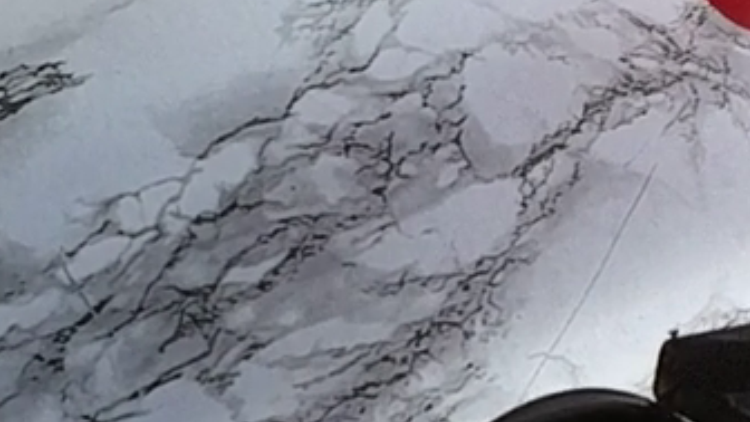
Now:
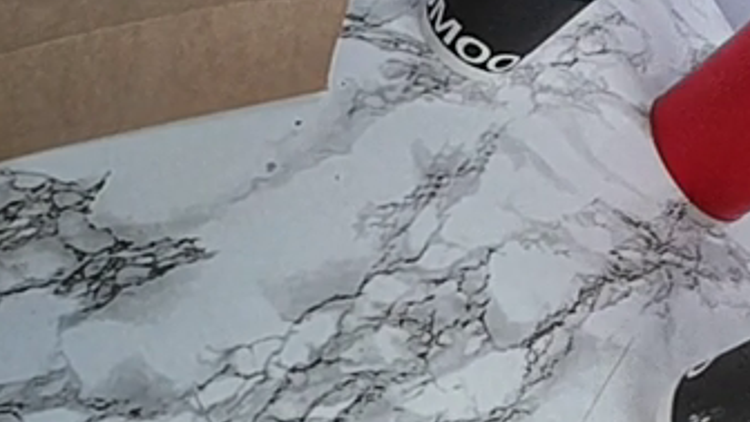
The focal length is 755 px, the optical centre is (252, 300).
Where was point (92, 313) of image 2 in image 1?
out of view
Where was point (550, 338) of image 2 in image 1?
[550, 164]
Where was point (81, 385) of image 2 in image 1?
out of view
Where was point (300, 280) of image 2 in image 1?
[204, 102]
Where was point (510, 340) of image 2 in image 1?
[497, 168]
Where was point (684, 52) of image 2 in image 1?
out of view
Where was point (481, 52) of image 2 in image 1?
out of view
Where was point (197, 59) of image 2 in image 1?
out of view
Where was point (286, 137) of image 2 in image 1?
out of view
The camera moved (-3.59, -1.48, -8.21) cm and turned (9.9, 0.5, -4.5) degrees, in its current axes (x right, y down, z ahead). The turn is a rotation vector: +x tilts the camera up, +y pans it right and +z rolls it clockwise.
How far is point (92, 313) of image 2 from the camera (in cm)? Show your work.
Match in image 1: out of view, so can't triangulate
Depth ~ 29.9 cm
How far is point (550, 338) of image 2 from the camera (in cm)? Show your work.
Match in image 1: (550, 164)
Lens distortion: too large to triangulate
Depth ~ 36.6 cm
